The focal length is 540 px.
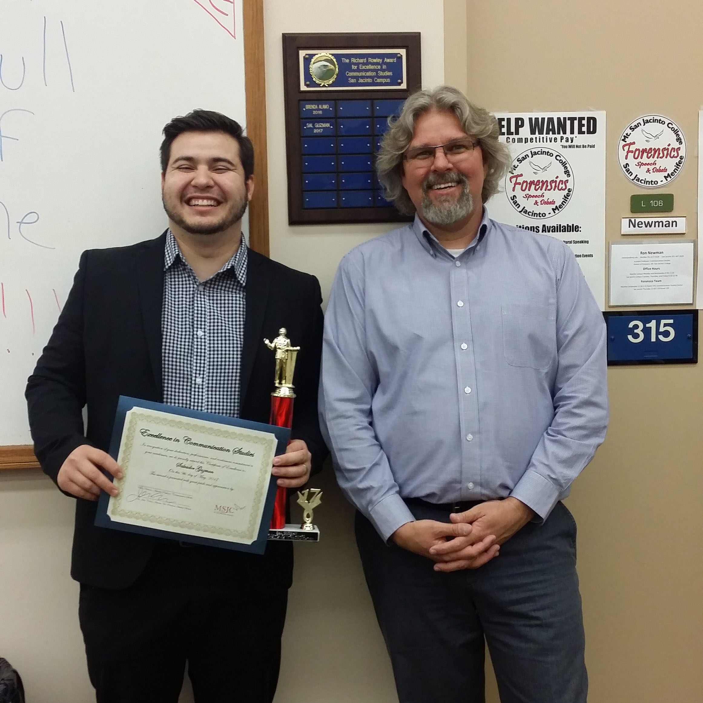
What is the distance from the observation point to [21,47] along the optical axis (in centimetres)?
130

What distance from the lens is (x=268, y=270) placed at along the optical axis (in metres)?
1.23

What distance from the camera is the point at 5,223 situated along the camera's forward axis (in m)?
1.33

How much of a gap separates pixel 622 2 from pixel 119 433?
1689 mm

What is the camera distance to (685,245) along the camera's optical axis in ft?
5.03

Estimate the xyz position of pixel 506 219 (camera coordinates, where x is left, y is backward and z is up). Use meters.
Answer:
(-0.43, -1.49, 0.36)

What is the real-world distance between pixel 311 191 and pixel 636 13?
104 cm

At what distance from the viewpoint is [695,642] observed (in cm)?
161

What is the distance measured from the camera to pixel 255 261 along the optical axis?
124cm

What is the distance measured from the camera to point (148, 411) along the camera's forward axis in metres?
1.00

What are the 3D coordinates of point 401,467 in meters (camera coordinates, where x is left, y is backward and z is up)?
(-0.10, -1.14, -0.24)

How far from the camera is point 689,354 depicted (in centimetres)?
157

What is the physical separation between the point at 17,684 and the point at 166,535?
2.35 feet

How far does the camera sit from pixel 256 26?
1.32 meters

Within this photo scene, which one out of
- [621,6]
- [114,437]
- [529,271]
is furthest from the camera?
[621,6]

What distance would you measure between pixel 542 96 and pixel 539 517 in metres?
1.12

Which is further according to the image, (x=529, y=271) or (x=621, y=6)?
(x=621, y=6)

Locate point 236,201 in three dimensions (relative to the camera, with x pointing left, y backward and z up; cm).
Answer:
(25, -118, 33)

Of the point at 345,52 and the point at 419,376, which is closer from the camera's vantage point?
the point at 419,376

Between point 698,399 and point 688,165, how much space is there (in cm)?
67

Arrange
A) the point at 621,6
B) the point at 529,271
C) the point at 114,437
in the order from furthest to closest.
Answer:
the point at 621,6 > the point at 529,271 > the point at 114,437

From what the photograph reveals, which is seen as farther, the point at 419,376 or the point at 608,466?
the point at 608,466

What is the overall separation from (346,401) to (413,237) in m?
0.42
